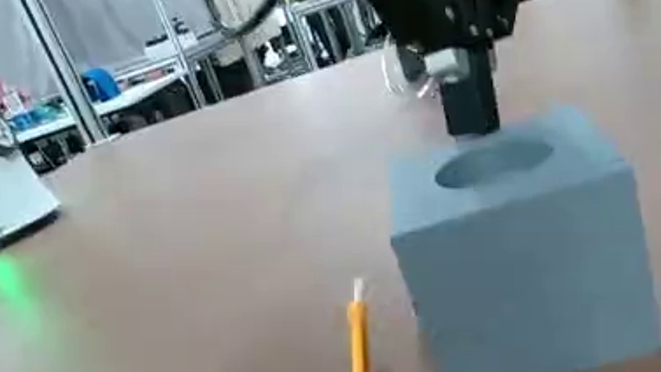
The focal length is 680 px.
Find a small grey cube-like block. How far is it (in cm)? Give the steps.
Location: (519, 237)
Edge pixels: (406, 284), (640, 221)
Size in pixels = sqrt((640 - 406)^2 + (284 - 221)^2) = 242 px
Actual size ≈ 8.7 cm
Distance from the camera = focal length * actual size / size in pixels = 680 * 8.7 / 242 = 24.4 cm
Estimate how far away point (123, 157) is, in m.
1.178
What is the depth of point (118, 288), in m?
0.550
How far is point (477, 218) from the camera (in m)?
0.241
